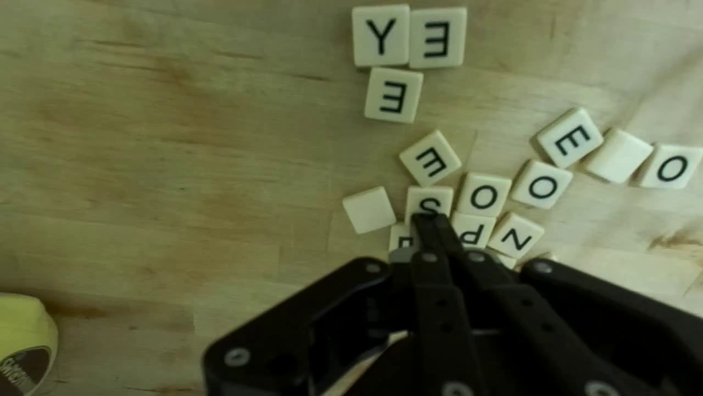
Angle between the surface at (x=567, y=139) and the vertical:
89°
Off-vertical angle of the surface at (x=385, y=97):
89°
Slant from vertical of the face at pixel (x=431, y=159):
87°
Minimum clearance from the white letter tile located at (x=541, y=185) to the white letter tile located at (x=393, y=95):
5.1 centimetres
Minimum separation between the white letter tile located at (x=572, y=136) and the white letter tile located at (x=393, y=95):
4.8 centimetres
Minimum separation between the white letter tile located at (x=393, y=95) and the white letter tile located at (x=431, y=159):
1.0 centimetres
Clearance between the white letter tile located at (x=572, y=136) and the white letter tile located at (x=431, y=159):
3.0 centimetres
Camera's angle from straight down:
32°
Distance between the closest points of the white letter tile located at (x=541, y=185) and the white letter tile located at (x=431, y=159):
2.5 centimetres
